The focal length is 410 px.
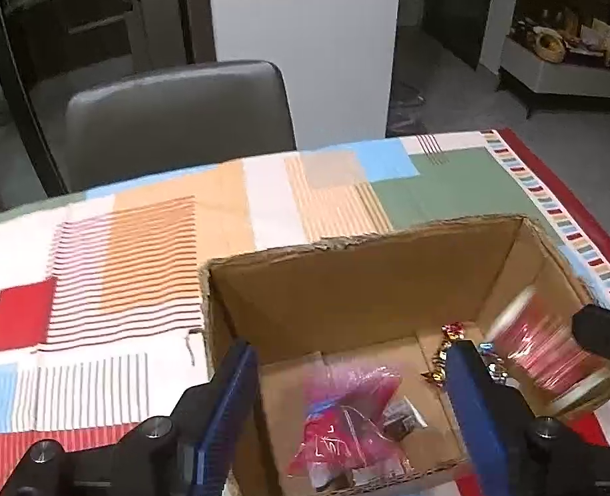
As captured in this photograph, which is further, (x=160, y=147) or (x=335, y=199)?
(x=160, y=147)

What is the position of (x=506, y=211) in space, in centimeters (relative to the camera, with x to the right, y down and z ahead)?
(26.3, -4.9, 48.9)

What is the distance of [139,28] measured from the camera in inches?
49.42

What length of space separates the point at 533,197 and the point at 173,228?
19.04 inches

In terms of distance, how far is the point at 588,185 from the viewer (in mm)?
1647

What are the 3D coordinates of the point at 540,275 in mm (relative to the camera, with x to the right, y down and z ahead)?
(170, 20, 262)

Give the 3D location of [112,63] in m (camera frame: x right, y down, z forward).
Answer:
(-1.555, -1.429, 2.751)

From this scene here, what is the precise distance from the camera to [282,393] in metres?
0.33

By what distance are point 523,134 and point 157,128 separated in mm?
1993

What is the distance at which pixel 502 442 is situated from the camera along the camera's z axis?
71mm

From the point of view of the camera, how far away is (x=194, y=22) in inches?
42.24

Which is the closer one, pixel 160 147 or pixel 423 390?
pixel 423 390

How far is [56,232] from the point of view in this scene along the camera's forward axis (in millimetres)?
494

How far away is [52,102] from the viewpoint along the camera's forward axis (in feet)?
7.94

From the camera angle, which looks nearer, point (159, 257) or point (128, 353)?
point (128, 353)

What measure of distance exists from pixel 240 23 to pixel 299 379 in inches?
44.26

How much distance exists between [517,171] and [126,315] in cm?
56.0

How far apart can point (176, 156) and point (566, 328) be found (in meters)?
0.57

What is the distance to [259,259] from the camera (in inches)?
9.87

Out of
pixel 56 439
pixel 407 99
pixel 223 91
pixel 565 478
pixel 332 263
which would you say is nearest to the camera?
pixel 565 478

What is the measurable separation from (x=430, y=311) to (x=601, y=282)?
255 mm

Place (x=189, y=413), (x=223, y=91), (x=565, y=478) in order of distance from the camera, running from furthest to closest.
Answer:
(x=223, y=91)
(x=189, y=413)
(x=565, y=478)

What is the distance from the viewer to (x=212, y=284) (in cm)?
24.9
